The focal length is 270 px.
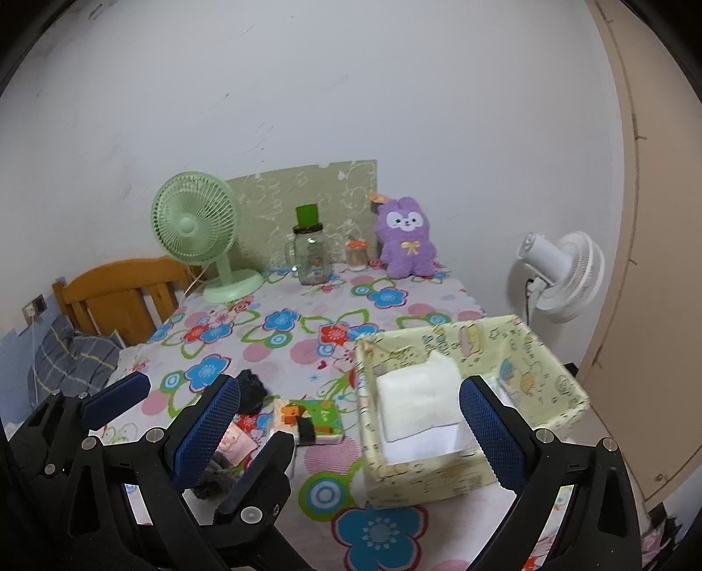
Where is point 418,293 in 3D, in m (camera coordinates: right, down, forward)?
(0.149, -0.018, 0.567)

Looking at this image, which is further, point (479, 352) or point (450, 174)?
point (450, 174)

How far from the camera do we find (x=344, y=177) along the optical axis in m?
0.67

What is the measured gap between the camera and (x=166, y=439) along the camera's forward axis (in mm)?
63

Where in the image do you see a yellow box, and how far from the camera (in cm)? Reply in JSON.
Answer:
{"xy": [543, 395], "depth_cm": 21.1}

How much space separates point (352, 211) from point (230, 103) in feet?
1.57

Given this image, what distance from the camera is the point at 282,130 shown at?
59.9 centimetres

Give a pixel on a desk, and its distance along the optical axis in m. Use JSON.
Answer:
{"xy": [281, 334], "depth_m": 0.474}

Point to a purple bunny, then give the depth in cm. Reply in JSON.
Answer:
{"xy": [405, 240], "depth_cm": 62.1}

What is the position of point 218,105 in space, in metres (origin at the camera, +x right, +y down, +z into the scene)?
(-0.365, -0.547, 0.541)

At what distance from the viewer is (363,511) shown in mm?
197

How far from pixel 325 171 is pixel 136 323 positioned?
35.05 inches

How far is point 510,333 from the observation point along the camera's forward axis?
0.29m

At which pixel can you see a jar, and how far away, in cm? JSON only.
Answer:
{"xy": [309, 259], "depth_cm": 62.2}

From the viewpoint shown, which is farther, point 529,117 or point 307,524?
point 529,117

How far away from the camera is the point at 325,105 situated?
1.874 ft

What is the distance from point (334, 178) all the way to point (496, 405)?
0.70 metres

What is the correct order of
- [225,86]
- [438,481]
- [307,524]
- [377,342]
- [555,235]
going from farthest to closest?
1. [555,235]
2. [225,86]
3. [377,342]
4. [307,524]
5. [438,481]

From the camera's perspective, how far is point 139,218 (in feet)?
2.18

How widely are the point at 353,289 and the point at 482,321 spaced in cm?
36.1

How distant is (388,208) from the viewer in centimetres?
66.4

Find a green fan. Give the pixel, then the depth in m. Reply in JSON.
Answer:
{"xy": [197, 233], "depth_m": 0.494}
